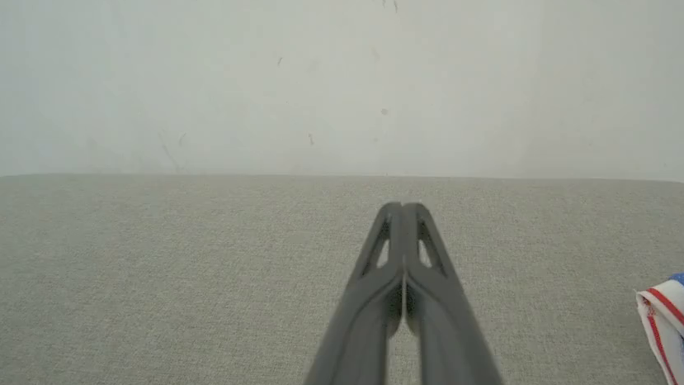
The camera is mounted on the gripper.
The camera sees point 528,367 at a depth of 245 mm.
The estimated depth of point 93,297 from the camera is 350 mm.
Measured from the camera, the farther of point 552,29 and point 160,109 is point 160,109.
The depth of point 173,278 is 361 mm.
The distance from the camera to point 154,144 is 763 mm.
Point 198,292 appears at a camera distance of 340 mm.
